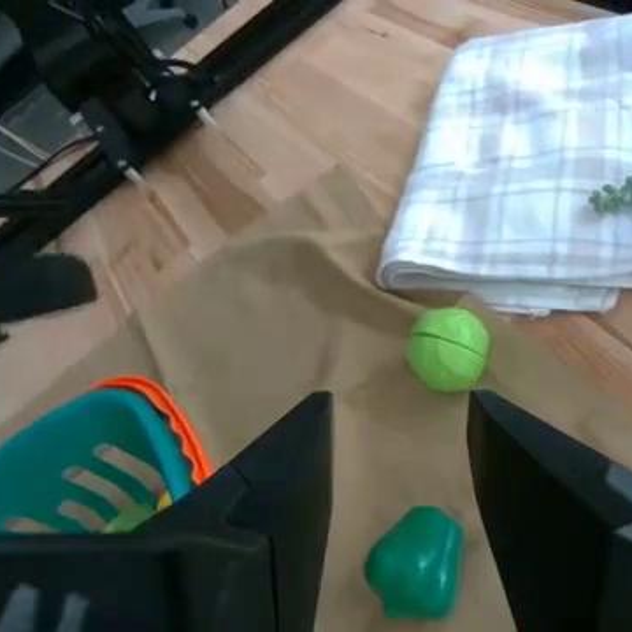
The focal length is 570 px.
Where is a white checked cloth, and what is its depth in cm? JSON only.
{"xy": [559, 95], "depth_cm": 42.8}
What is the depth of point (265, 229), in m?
0.517
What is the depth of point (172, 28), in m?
2.880
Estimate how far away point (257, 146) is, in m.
0.592
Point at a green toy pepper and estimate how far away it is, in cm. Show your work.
Location: (415, 560)
Edge pixels: (366, 563), (460, 563)
Apparent size = 460 - 366 = 94 px
Real size ≈ 4.8 cm
Distance = focal length * real size / apparent size = 570 * 4.8 / 94 = 29.1 cm
